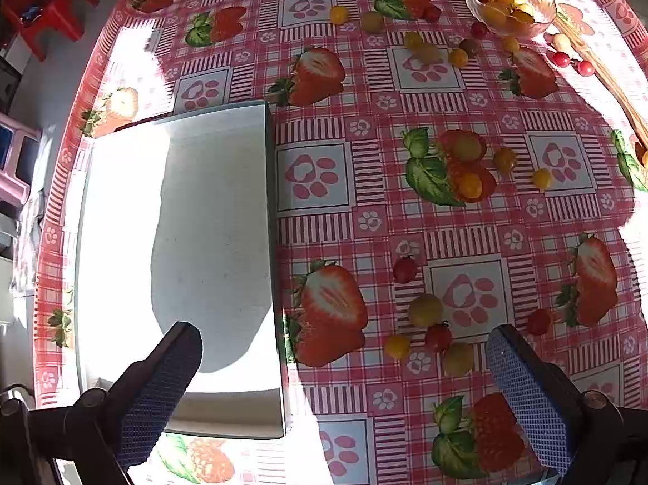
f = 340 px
**Which side of the red fruit at (331, 294), right or left in the camera view, faces away from the red cherry tomato at (439, 337)?**
left

**To have a horizontal scan of the image reach the red cherry tomato at (439, 337) before the red fruit at (331, 294), should it begin at the right or left edge?**
right

